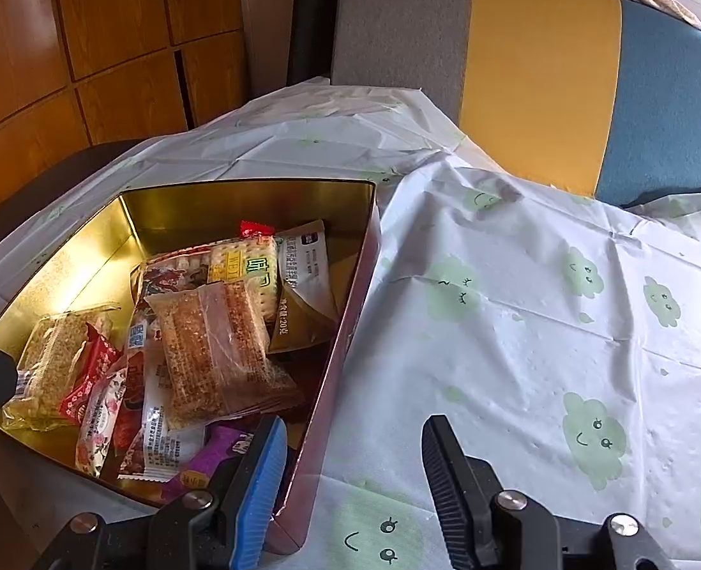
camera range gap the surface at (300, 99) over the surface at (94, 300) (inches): 19.2
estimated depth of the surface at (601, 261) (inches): 12.7
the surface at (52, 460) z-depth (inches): 5.2
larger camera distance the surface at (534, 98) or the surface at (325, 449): surface at (534, 98)
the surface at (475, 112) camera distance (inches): 34.5
